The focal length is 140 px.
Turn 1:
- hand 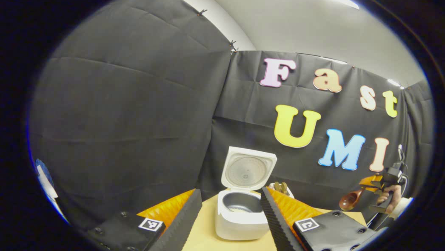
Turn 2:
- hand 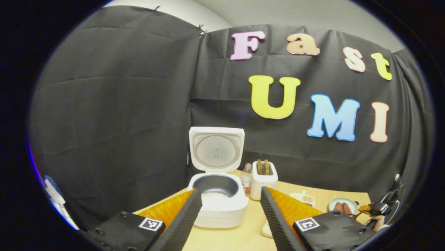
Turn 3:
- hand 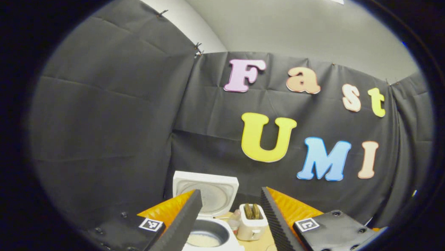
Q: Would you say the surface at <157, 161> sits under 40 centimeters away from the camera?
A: nope
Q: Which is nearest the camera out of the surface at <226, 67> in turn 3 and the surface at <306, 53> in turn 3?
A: the surface at <226, 67> in turn 3
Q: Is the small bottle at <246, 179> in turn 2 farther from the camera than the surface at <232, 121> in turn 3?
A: nope
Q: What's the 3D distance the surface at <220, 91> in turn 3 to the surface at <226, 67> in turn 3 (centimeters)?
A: ~28 centimeters
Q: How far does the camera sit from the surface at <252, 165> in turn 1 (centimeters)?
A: ~66 centimeters
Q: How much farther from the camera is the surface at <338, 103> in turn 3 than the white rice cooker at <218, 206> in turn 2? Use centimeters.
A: 26 centimeters
